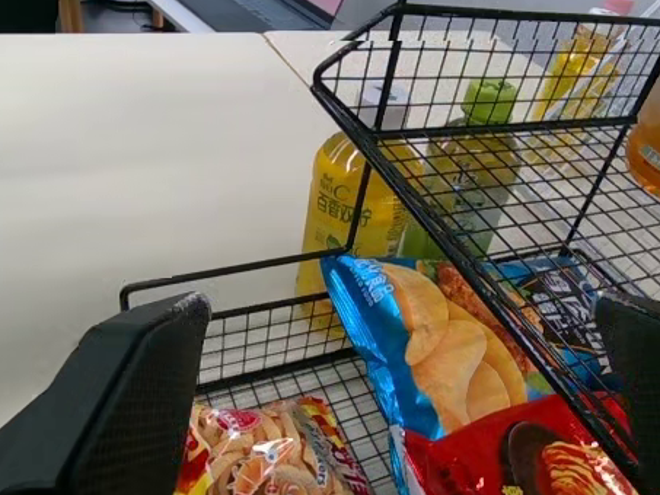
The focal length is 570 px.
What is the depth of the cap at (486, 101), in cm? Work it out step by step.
Real span ≈ 3.1 cm
Opposite edges: (464, 101), (515, 101)
Apparent span = 515 - 464 = 51 px
Depth = focal length * real span / apparent span = 570 * 3.1 / 51 = 34.6 cm
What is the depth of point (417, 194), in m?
0.209
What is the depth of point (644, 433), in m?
0.087
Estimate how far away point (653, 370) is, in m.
0.084
